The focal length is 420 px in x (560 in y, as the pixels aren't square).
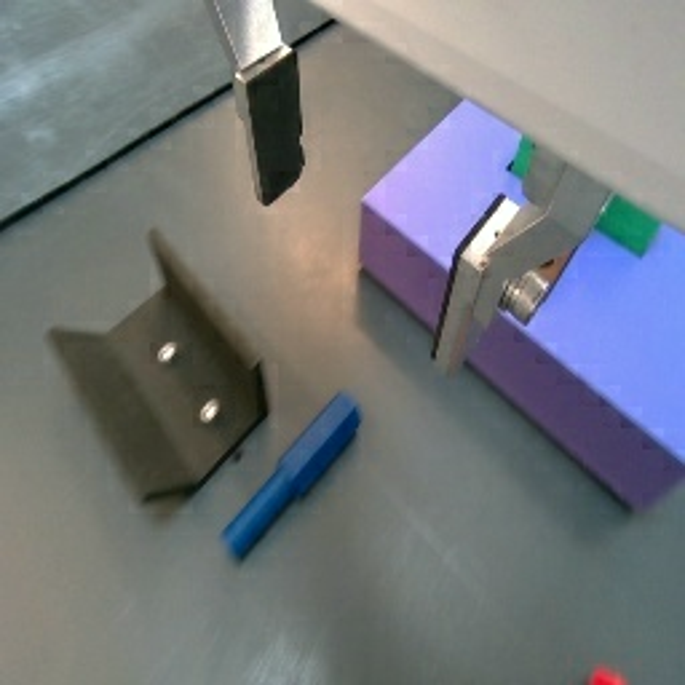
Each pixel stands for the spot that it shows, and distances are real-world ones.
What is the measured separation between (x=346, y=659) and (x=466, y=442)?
12.6 centimetres

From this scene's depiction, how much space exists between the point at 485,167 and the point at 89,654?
1.150ft

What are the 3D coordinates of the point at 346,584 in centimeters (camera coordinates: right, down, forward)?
(0.7, 10.4, 23.7)

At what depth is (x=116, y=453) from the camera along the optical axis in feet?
0.759

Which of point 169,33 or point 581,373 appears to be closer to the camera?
point 581,373

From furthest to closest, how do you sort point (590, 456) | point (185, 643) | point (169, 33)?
point (169, 33) > point (590, 456) > point (185, 643)

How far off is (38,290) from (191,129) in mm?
188

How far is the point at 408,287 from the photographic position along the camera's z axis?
1.027 ft

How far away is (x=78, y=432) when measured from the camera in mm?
277

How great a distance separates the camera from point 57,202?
14.87 inches

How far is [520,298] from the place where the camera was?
11.1 cm

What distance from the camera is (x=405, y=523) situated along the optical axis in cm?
25.4

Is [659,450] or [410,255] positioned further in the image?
[410,255]

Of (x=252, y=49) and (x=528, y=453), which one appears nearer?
(x=252, y=49)

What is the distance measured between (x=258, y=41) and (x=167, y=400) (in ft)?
0.635

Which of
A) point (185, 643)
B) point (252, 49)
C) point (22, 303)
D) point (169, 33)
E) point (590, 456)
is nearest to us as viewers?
point (252, 49)

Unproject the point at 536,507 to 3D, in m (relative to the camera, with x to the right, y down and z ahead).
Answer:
(0.126, 0.077, 0.259)

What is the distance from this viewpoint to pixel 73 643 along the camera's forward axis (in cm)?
22.2

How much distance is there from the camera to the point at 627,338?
0.251 meters

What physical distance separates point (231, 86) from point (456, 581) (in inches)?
16.99

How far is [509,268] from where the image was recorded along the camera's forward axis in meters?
0.104

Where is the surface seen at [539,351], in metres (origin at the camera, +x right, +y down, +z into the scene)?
(0.123, 0.004, 0.251)

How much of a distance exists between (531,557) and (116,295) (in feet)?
1.070
